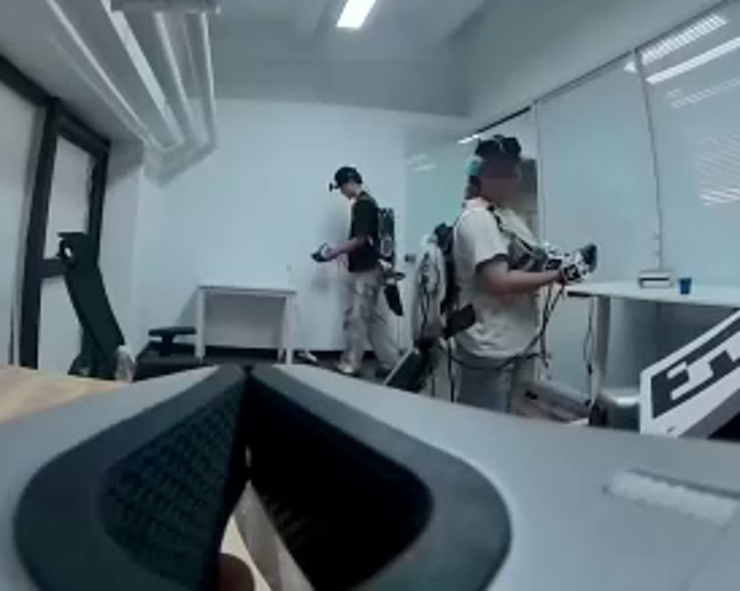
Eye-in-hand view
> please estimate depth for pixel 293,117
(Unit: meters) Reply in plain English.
Roughly 3.77 metres.
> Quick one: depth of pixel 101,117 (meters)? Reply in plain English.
I'd say 1.83 metres.
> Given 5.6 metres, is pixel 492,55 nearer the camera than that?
Yes
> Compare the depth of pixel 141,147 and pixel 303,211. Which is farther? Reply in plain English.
Pixel 303,211 is more distant.
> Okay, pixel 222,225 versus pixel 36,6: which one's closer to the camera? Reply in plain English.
Pixel 36,6 is nearer.
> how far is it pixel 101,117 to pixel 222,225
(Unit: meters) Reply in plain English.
Best guess: 1.83 metres.
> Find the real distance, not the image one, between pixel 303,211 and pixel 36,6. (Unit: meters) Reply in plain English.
That's roughly 3.13 metres.
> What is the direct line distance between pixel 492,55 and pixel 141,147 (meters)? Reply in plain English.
I get 3.56 metres.
